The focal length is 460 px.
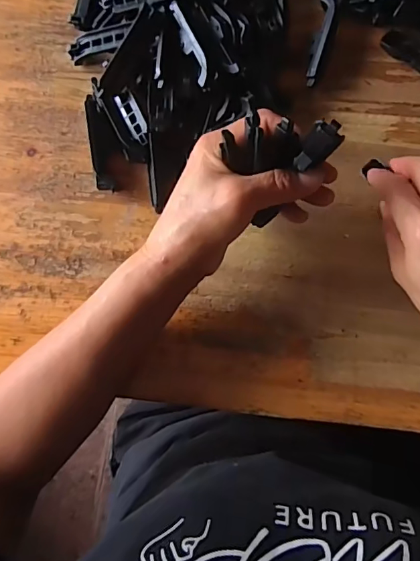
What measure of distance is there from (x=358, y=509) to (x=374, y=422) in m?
0.099

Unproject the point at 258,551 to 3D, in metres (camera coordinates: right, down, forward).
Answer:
(0.023, 0.121, 0.230)

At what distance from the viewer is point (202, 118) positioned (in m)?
0.331

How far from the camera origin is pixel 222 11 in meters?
0.311

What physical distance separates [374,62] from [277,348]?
234 mm

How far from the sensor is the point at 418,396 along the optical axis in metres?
0.338

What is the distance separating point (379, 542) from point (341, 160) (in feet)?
0.795

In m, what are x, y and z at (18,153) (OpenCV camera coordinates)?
(-0.150, -0.101, 0.355)

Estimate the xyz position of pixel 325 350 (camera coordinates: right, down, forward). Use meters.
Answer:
(0.085, 0.049, 0.341)

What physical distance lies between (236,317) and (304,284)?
56mm

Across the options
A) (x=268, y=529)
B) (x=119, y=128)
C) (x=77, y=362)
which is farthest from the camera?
(x=119, y=128)

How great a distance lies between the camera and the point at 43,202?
35.4 centimetres

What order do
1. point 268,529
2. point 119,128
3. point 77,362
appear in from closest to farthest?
1. point 268,529
2. point 77,362
3. point 119,128

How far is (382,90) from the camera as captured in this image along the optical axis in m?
0.337

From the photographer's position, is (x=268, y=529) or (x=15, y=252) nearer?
(x=268, y=529)

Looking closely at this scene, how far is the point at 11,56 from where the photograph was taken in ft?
1.151

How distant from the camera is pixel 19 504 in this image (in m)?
0.322

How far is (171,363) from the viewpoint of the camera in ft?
1.142

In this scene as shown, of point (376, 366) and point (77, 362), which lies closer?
point (77, 362)

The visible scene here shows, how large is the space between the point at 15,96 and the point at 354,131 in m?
0.270

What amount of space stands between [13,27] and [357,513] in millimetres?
409

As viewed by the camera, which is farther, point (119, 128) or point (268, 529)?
point (119, 128)

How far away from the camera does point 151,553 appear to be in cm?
22.7
